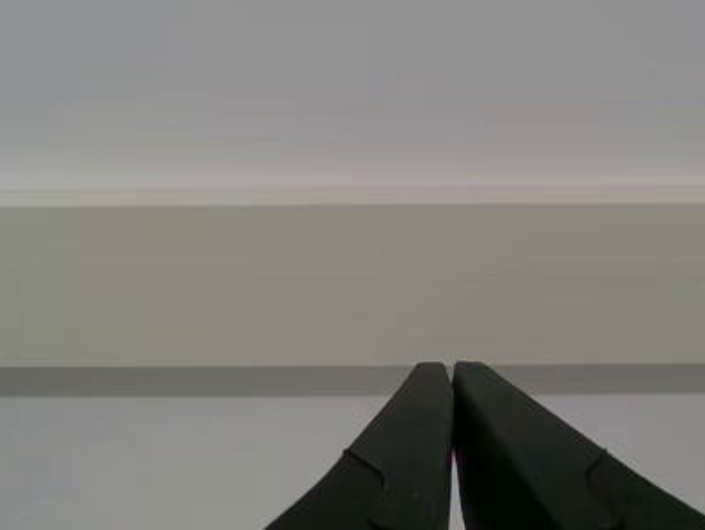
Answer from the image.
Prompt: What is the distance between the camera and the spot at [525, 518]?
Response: Approximately 0.067 m.

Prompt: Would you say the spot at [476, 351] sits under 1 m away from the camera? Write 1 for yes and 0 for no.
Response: 1

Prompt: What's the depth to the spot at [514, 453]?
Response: Approximately 0.072 m.

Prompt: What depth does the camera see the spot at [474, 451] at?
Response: Approximately 0.085 m.

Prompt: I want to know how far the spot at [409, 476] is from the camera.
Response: Approximately 0.067 m.

